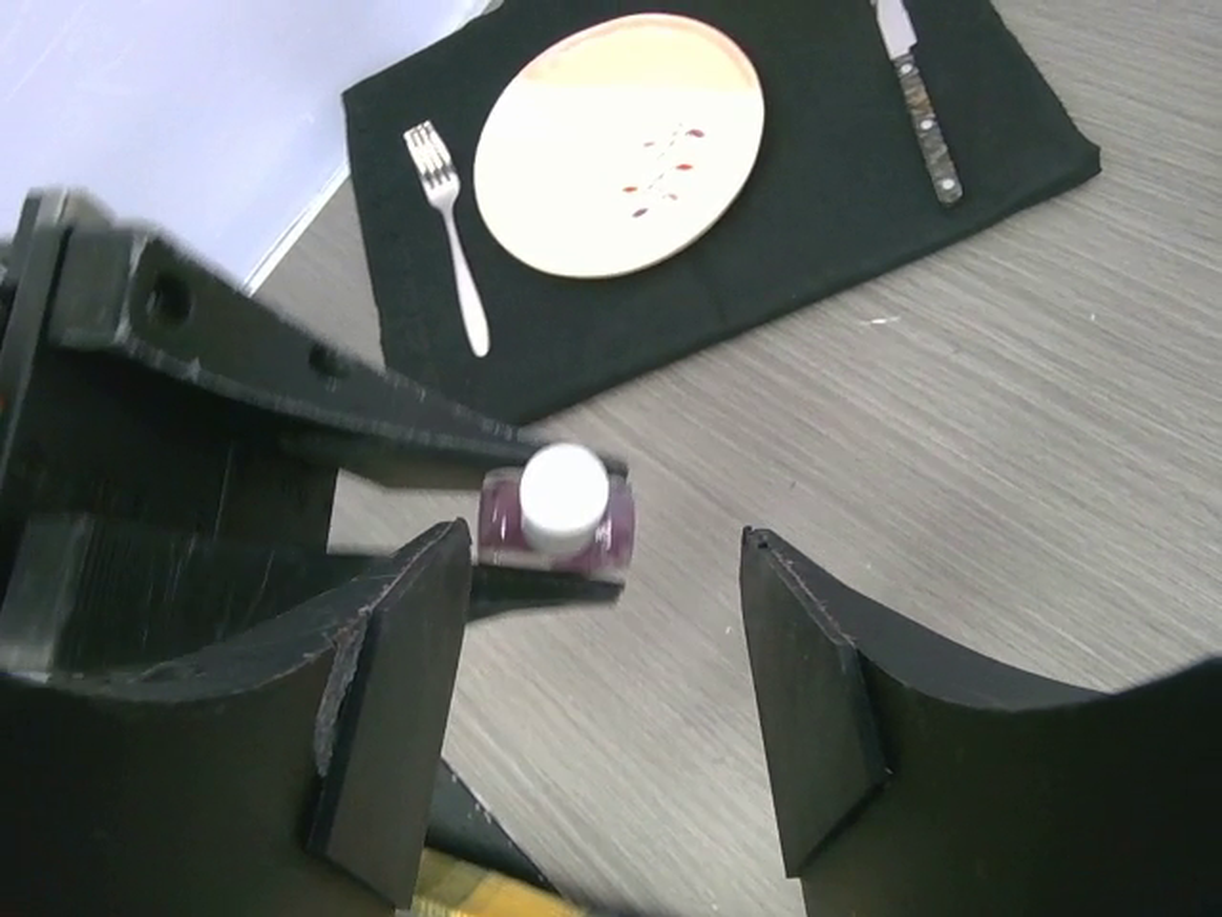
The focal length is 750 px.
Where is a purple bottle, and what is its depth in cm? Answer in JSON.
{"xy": [554, 514], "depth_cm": 12.9}
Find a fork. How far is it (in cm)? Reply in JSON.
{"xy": [440, 180], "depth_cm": 56.5}
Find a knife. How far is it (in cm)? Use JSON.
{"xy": [905, 67], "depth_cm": 46.8}
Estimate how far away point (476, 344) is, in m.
0.516
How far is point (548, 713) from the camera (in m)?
0.442
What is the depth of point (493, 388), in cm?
50.1
